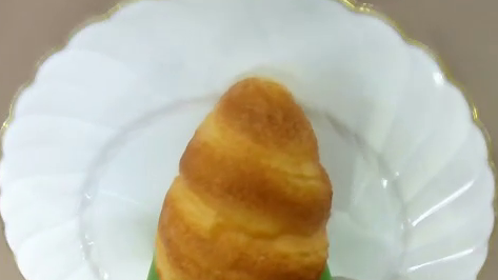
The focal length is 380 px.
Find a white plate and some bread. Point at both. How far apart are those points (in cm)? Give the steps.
White plate: pixel (73, 135), depth ≈ 13.8 cm
Bread: pixel (243, 225), depth ≈ 11.2 cm
Offset in the image plane ≈ 6.9 cm
Depth offset = 13.8 − 11.2 = 2.6 cm
Total distance = √(offset in the image plane² + depth offset²) = √(6.9² + 2.6²) = 7.4 cm
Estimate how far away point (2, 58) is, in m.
0.140
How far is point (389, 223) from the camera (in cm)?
14.0
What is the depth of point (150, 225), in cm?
15.6
